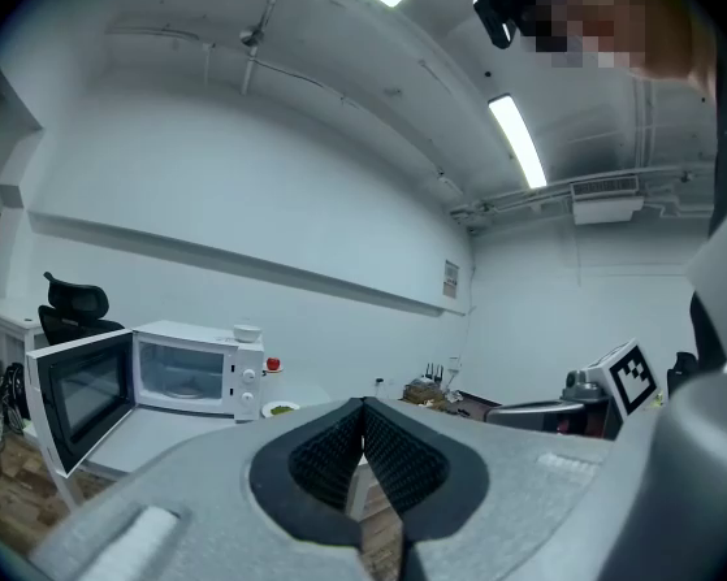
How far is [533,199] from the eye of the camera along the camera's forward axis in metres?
2.126

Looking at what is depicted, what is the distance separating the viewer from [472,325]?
124.69 inches

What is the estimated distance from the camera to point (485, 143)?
1.836 m

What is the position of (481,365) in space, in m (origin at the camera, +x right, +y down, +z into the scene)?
(1.963, 1.234, 2.839)

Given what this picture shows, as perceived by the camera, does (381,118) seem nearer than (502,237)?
Yes

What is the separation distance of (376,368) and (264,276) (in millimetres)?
1628

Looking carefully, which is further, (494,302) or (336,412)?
(494,302)

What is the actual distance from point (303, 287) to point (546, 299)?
129.21 inches

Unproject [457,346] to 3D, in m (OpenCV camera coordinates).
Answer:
(1.630, 0.963, 3.153)

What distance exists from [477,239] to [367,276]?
269.0cm

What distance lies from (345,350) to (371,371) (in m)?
0.478

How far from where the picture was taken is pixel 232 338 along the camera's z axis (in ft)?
1.993

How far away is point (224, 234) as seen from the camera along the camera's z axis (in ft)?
4.298

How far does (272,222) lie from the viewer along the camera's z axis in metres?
1.525

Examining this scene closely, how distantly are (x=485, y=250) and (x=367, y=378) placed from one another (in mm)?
3042

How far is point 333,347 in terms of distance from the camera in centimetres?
196.7

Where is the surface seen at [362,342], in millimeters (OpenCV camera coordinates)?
(-16, 587, 2170)

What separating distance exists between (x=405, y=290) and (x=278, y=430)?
2370 millimetres

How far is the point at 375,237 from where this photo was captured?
212.7cm

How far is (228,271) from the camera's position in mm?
1440

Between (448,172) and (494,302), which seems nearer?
(448,172)

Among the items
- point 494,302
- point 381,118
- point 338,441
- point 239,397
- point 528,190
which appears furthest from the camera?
point 494,302

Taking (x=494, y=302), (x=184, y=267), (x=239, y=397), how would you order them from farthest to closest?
(x=494, y=302), (x=184, y=267), (x=239, y=397)
